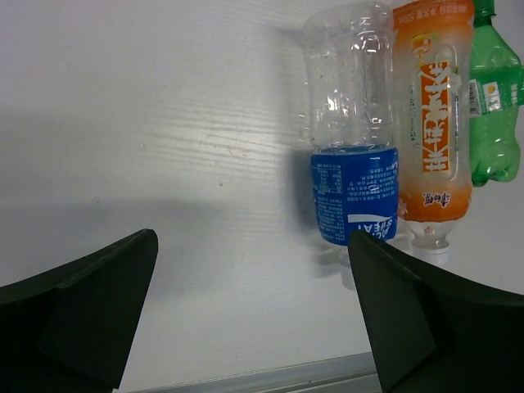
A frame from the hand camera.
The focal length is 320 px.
Prompt: Which side of the orange bottle seen at (434,29), left or right as the camera sees it, would you poke so that it slides closer to the blue-labelled bottle seen at (348,38)?
Response: Right.

Prompt: If a tool sweeps the blue-labelled bottle seen at (348,38) leftward in the camera image, does the blue-labelled bottle seen at (348,38) get closer to the orange bottle seen at (434,29)?
Response: No.

Prompt: To set a cup down as far from the green bottle seen at (497,75) as possible, which side of the image should it go on, left or right?
Response: Left.

Prompt: Which side of the gripper, from the camera's view, would a correct description put the green bottle seen at (497,75) on, left or right?
Response: Right.

